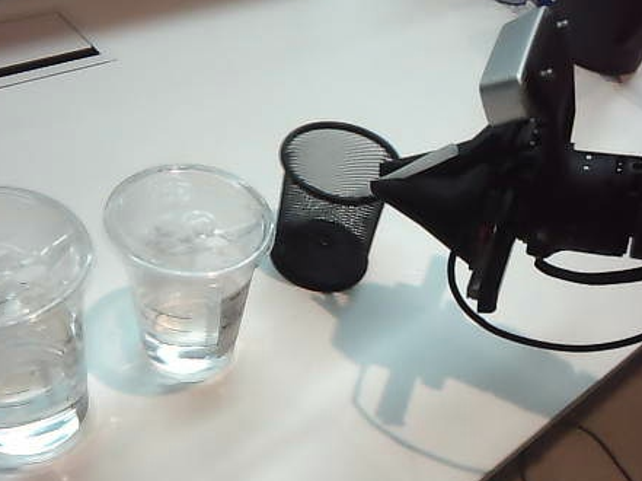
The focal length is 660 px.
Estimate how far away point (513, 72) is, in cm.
32.5
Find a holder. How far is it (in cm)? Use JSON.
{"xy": [332, 209], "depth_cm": 46.8}
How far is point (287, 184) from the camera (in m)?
0.48
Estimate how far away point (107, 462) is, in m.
0.41
